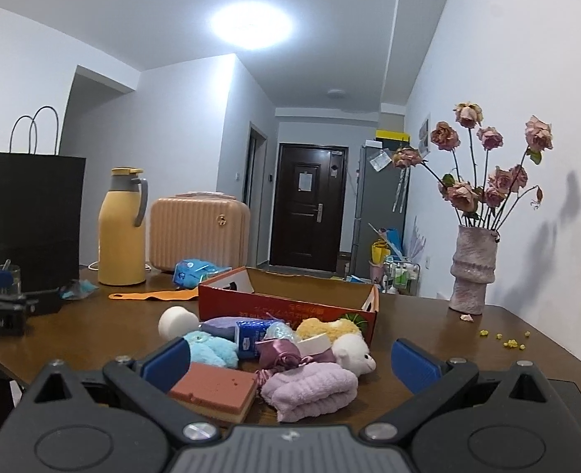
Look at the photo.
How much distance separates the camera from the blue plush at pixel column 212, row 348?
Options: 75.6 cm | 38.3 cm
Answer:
38.3 cm
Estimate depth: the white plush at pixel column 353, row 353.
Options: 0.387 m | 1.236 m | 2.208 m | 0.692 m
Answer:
0.387 m
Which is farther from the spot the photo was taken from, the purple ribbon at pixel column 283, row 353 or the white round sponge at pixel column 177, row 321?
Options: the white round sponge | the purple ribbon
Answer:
the white round sponge
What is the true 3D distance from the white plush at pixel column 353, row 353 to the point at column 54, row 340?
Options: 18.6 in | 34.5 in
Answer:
18.6 in
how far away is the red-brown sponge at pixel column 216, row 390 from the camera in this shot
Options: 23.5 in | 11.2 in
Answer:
11.2 in
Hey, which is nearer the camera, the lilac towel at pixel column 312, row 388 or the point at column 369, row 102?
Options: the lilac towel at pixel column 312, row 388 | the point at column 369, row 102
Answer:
the lilac towel at pixel column 312, row 388
